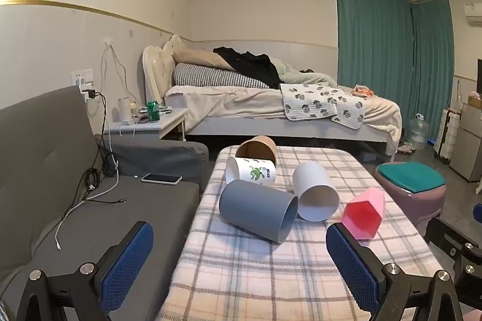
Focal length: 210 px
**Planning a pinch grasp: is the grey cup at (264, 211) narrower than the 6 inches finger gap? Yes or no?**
Yes

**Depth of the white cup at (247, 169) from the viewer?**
About 14.9 inches

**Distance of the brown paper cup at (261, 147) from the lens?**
About 17.5 inches

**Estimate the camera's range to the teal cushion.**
About 21.1 inches

